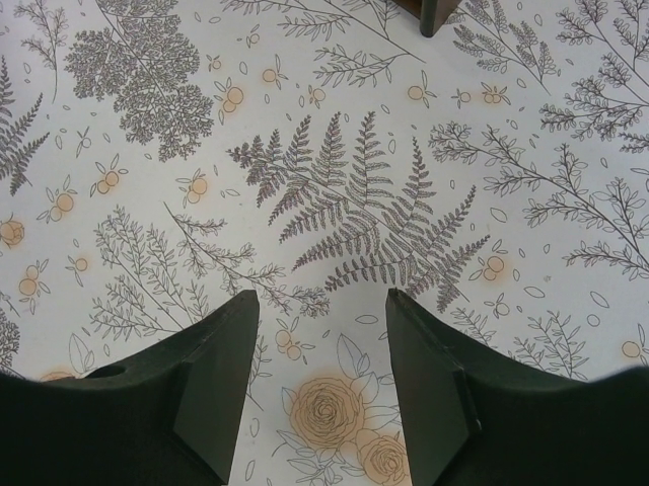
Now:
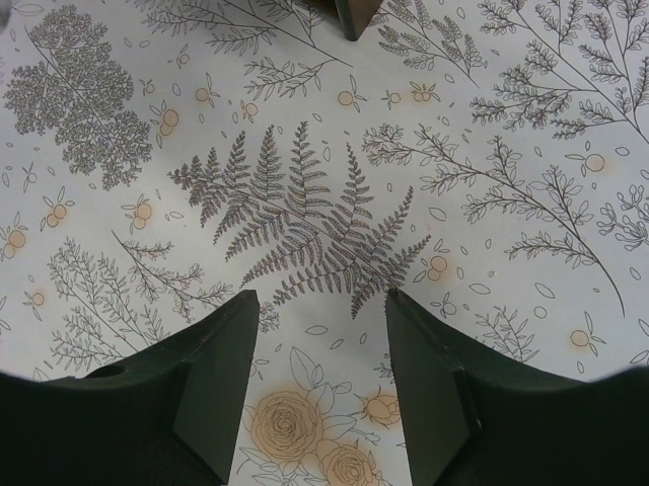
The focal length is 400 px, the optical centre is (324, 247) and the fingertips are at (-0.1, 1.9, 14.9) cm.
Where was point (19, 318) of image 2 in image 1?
[60, 282]
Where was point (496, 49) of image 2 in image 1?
[570, 58]
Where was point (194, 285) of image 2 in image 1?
[244, 264]
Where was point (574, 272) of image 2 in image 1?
[630, 284]
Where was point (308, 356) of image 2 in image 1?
[356, 345]
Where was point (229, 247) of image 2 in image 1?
[284, 229]
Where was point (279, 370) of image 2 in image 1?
[324, 356]
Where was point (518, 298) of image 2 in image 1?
[572, 304]
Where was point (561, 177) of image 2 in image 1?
[625, 190]
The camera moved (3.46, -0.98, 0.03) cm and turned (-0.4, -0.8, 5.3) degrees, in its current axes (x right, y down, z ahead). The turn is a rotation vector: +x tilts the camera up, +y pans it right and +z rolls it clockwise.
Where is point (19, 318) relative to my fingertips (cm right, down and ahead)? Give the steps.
In image 1: (60, 282)
Lens distortion: small
Corrected for the turn = (60, 282) rotated by (0.4, 0.8, -5.3) degrees = (72, 303)
Shift in x = 72 - 19 = 53 px
Pixels from centre = 72 - 324 = -252 px
Depth = (focal length * move right - pixels from centre * move ahead) / shift = (400 * 3.46 - (-252) * 0.03) / 53 = (1384 - (-7.56)) / 53 = 1391.56 / 53 = 26.3 cm
Right of the camera ~ -20.4 cm
Down from the camera ~ 4.8 cm
From the fingertips = (right, down, depth) - fingertips = (-20.4, 4.8, 26.3) - (-0.1, 1.9, 14.9) = (-20.3, 2.9, 11.4) cm
Is that point where the fingertips would close? no
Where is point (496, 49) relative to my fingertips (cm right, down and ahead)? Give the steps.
In image 1: (570, 58)
Lens distortion: small
Corrected for the turn = (570, 58) rotated by (0.4, 0.8, -5.3) degrees = (560, 30)
Shift in x = 560 - 496 = 64 px
Pixels from centre = 560 - 324 = 236 px
Depth = (focal length * move right - pixels from centre * move ahead) / shift = (400 * 3.46 - 236 * 0.03) / 64 = (1384 - 7.08) / 64 = 1376.92 / 64 = 21.5 cm
Right of the camera ~ 9.3 cm
Down from the camera ~ -10.9 cm
From the fingertips = (right, down, depth) - fingertips = (9.3, -10.9, 21.5) - (-0.1, 1.9, 14.9) = (9.4, -12.8, 6.6) cm
Is that point where the fingertips would close? no
